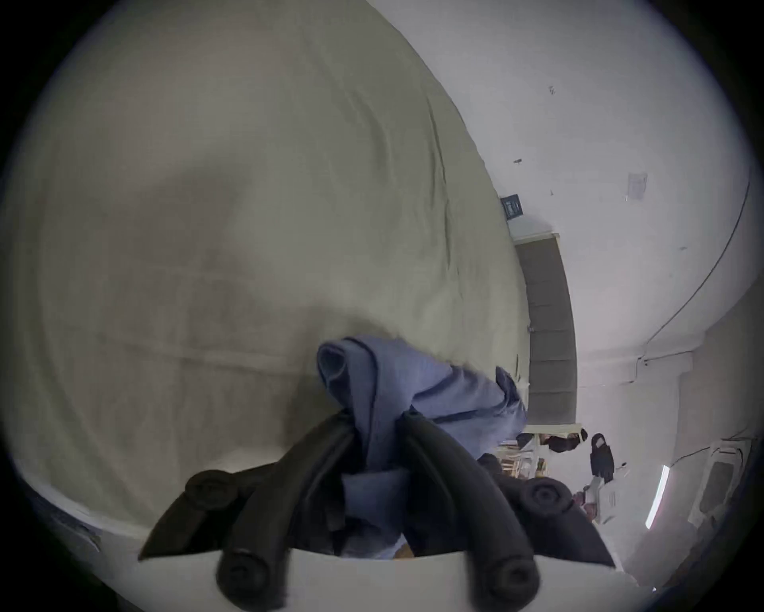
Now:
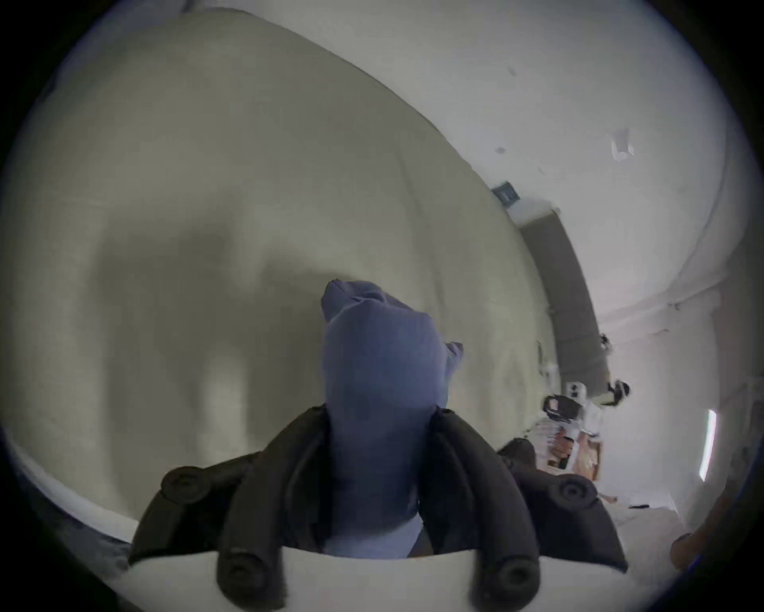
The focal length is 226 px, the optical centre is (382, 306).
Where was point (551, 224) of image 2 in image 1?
[548, 247]
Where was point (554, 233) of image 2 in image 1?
[550, 257]
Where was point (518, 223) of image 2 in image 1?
[516, 239]
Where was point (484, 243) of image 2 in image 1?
[489, 227]
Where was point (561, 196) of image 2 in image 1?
[564, 223]
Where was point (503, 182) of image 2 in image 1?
[512, 194]
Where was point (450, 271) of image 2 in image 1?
[459, 220]
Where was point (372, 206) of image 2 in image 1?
[396, 110]
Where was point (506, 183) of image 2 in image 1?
[515, 196]
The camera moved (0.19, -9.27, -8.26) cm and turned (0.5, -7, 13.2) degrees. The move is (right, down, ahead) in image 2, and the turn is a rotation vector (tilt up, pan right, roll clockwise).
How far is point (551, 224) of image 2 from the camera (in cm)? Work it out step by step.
Same point in image 1: (548, 247)
Lens distortion: too large to triangulate
Estimated depth ≈ 112.8 cm
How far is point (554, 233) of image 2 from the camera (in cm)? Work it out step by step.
Same point in image 1: (550, 257)
Lens distortion: too large to triangulate
Estimated depth ≈ 110.2 cm
